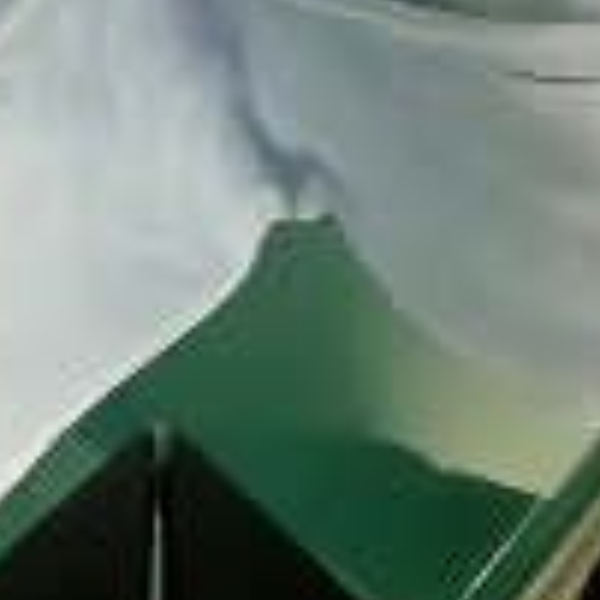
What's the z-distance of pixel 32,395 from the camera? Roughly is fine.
42cm
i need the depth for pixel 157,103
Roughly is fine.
41cm
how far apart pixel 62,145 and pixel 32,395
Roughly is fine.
7cm
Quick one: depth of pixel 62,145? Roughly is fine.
40cm
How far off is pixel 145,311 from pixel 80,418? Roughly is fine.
4cm
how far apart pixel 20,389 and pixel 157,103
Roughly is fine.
9cm
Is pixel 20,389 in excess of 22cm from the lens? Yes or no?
yes
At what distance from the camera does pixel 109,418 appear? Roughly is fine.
46cm
